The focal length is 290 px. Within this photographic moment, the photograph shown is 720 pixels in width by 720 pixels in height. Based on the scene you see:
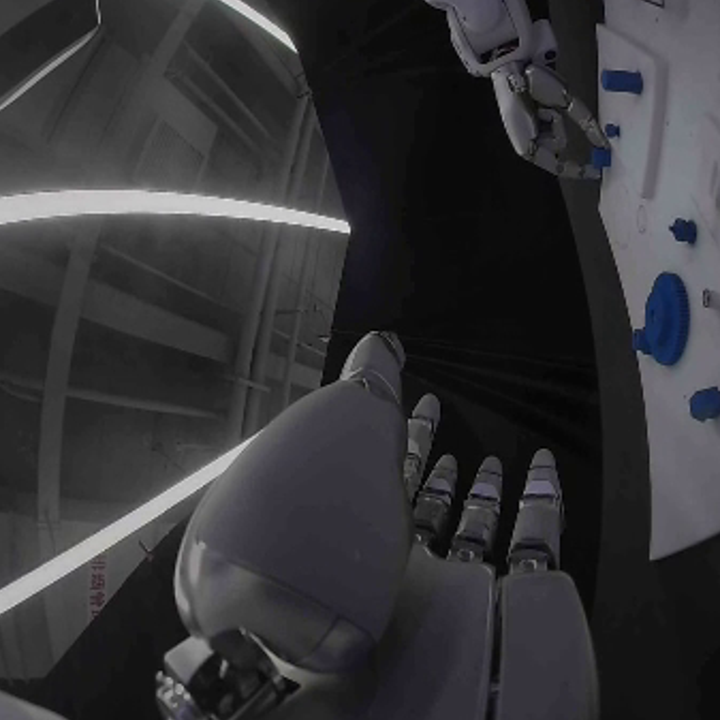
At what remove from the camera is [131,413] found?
1.869 meters

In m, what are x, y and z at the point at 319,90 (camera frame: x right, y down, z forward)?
(-0.220, -1.274, 1.401)

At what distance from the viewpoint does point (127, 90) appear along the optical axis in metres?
1.443

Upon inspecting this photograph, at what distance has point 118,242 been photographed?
159.8cm

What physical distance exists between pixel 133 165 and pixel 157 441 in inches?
72.43

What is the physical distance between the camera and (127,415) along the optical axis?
1.843m

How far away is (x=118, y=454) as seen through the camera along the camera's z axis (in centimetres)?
179.3

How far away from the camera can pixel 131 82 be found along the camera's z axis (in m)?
1.452

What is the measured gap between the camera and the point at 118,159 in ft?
4.937

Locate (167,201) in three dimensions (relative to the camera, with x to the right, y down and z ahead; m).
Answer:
(-1.044, -0.703, 1.262)

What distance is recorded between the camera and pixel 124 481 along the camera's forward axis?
5.994 feet

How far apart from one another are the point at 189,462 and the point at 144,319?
106.3cm

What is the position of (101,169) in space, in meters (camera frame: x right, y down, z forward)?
(-1.895, -1.148, 1.405)

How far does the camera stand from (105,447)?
170.4cm
